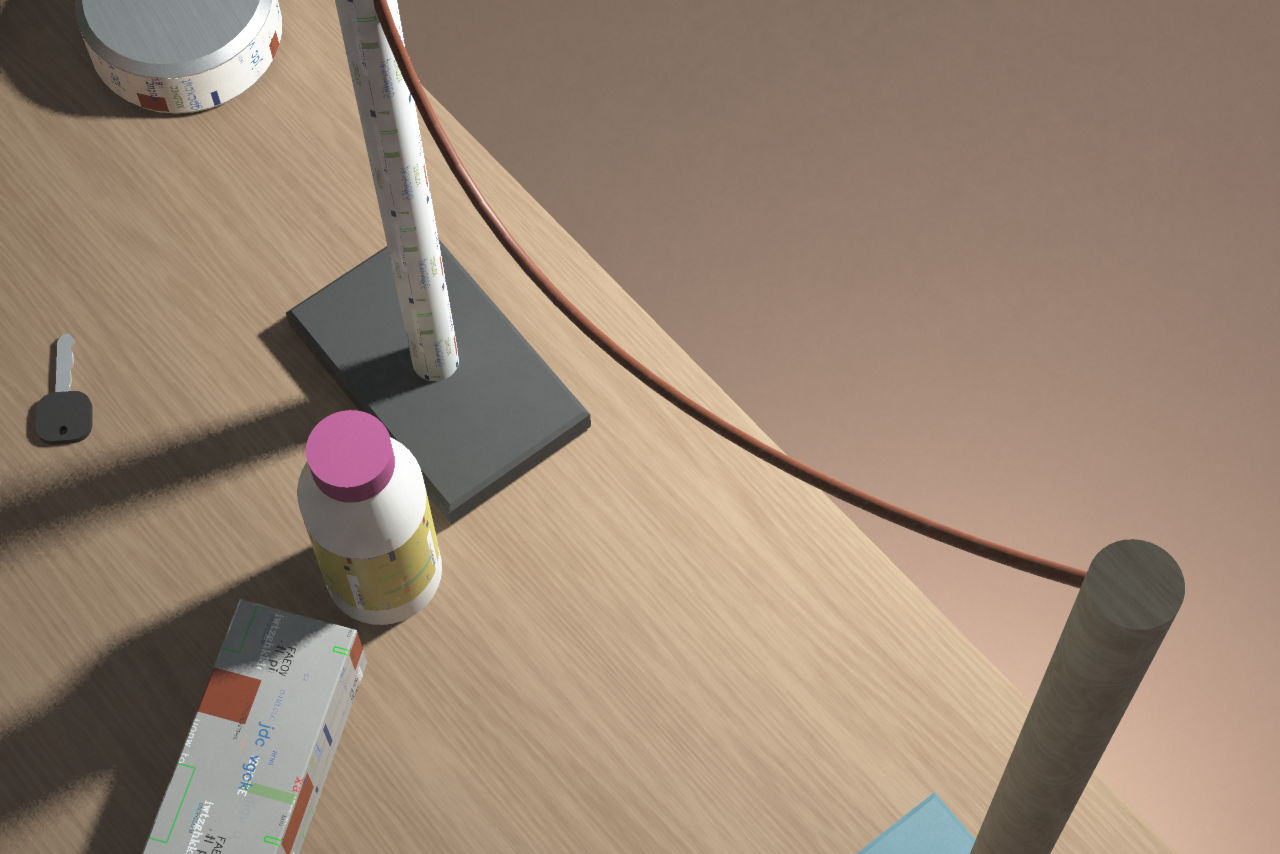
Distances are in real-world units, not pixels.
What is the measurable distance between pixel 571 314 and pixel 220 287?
285 mm

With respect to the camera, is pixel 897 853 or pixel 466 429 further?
pixel 466 429

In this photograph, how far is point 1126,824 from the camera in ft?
2.854

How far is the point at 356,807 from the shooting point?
876mm

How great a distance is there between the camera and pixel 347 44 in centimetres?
73.7

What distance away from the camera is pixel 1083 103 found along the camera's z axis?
175.5 centimetres

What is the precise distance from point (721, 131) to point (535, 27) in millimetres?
171

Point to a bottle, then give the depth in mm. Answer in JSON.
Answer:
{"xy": [368, 519], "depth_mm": 832}

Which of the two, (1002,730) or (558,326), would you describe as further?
(558,326)

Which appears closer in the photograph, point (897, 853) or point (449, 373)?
point (897, 853)

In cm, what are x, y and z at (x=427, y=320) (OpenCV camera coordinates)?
(-8.1, -4.1, 89.3)

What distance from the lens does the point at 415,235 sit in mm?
837

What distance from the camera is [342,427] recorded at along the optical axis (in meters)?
0.823

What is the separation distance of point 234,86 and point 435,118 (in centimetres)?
28.9

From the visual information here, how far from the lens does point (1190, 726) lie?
5.050 feet

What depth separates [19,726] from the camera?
2.926ft

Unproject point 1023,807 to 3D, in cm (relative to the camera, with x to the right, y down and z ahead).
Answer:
(10.2, 10.1, 62.1)

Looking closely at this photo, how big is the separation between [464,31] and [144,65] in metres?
0.824
